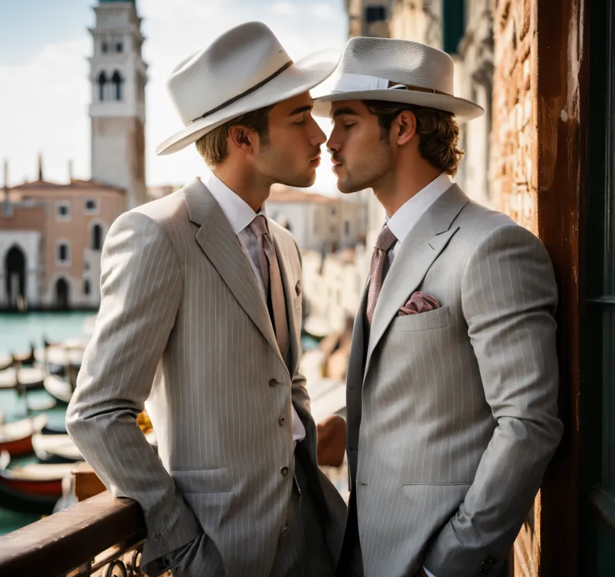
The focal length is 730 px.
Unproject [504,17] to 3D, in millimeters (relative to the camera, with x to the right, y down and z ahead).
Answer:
(693, -954, 2547)

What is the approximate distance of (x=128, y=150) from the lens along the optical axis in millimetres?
49171

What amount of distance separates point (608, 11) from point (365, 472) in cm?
118

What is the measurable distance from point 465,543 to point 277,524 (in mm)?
479

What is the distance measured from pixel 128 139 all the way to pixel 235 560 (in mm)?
50901

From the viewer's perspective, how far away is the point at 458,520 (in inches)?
60.6

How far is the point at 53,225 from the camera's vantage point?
151 feet

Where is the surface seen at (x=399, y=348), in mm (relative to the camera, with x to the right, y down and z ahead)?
(211, 137, 1670)

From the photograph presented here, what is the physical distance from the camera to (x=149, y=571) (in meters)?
1.68

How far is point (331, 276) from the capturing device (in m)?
34.9

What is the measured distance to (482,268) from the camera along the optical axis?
5.06 ft

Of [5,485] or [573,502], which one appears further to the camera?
[5,485]

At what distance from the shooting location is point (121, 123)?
50.3m

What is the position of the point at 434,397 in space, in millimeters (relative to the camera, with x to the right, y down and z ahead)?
(283, 244, 1621)

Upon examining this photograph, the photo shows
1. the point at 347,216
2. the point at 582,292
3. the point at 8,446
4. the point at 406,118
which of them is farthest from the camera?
the point at 347,216

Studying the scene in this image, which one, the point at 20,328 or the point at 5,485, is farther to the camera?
the point at 20,328

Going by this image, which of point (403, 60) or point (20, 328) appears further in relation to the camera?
point (20, 328)

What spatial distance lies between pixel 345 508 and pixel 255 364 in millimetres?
605

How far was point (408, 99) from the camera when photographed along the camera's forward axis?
1828 mm

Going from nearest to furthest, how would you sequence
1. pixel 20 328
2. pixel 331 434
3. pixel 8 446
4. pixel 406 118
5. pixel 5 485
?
pixel 406 118 < pixel 331 434 < pixel 5 485 < pixel 8 446 < pixel 20 328

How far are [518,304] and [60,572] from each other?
106 cm

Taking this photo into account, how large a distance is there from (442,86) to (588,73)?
0.41 m

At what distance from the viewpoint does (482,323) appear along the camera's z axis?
1.52m
